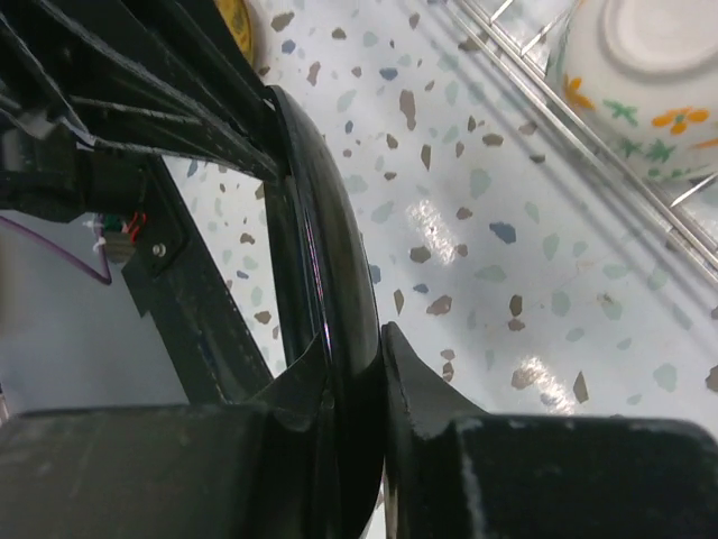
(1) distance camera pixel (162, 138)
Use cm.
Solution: In this image, the depth of pixel (162, 138) is roughly 18.0 centimeters.
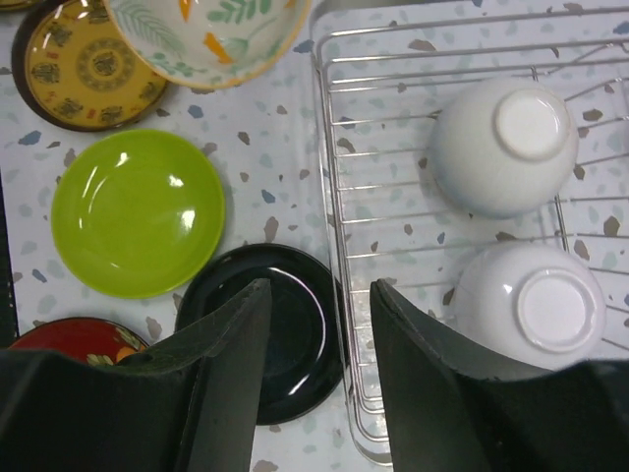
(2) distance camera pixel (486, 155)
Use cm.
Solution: In this image, the depth of pixel (486, 155) is roughly 28.3 centimeters.
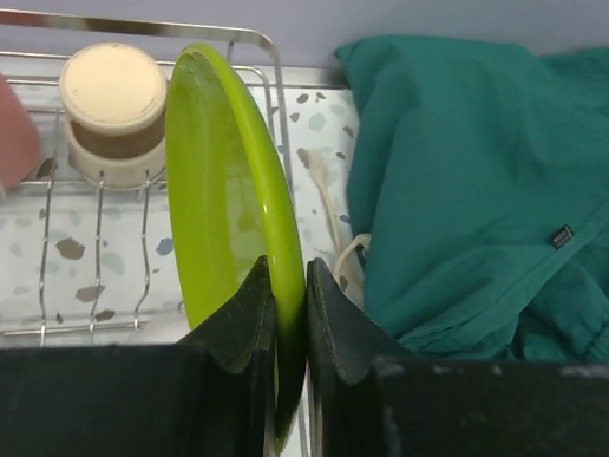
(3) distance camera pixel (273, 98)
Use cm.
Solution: In this image, the depth of pixel (273, 98) is roughly 44.3 centimeters.
